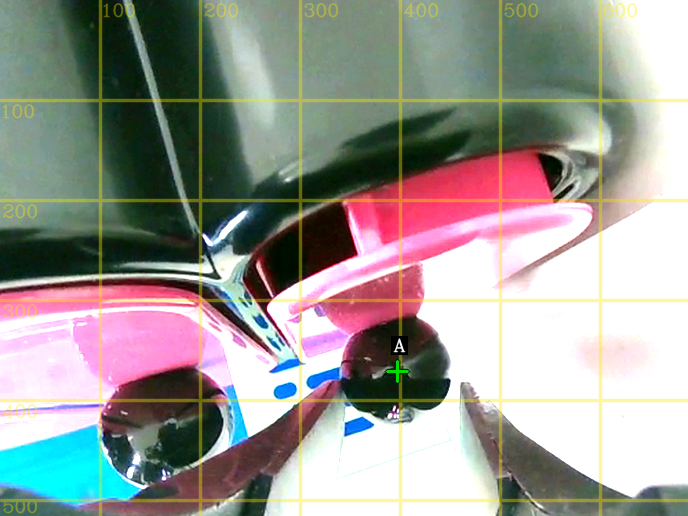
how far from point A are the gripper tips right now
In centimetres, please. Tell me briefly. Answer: Something like 1.6 centimeters.
